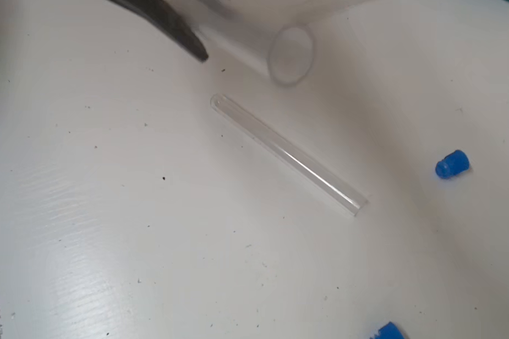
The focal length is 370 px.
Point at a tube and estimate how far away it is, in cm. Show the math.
Pixel: (344, 193)
Edges: (213, 95), (360, 207)
Size in pixels = √((360 − 213)² + (207 − 95)²) = 185 px
True size ≈ 15.3 cm
Distance from the camera = focal length × true size / size in pixels = 370 × 15.3 / 185 = 30.6 cm
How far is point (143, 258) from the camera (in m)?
0.276
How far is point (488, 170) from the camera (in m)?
0.301
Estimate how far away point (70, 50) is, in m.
0.343
